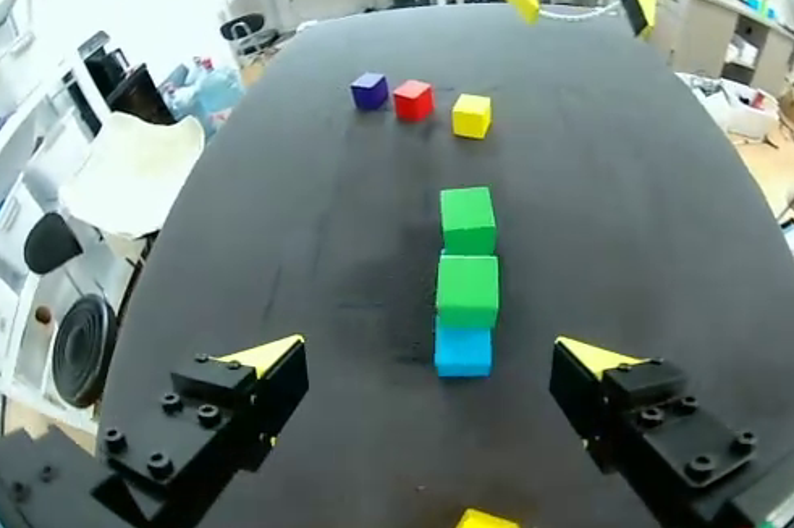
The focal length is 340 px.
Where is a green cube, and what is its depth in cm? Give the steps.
Location: (468, 280)
Edge pixels: (468, 257), (468, 326)
Size in pixels = 326 - 257 = 69 px
Real size: about 3.6 cm
Depth = focal length * real size / size in pixels = 340 * 3.6 / 69 = 17.7 cm
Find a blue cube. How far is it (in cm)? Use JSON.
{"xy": [461, 349], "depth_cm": 17.5}
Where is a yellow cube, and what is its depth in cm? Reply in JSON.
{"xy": [471, 113], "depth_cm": 30.5}
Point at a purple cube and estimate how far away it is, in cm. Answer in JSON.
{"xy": [371, 86], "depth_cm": 35.4}
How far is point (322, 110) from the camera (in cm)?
39.2
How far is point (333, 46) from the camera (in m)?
0.53
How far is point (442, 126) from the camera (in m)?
0.34
